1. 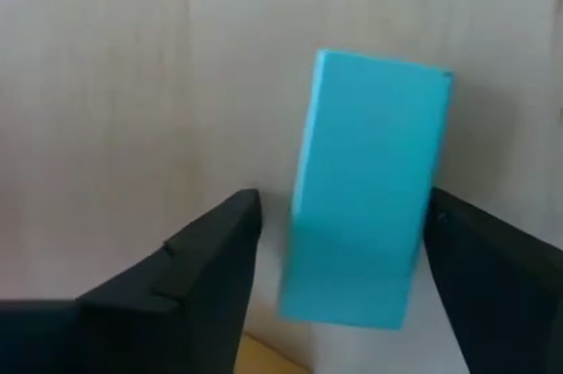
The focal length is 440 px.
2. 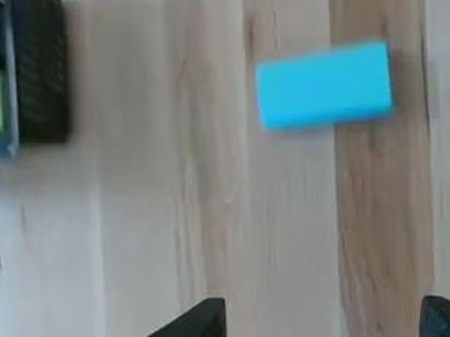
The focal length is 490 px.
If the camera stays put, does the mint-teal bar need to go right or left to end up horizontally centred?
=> left
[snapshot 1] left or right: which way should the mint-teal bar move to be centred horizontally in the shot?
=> left
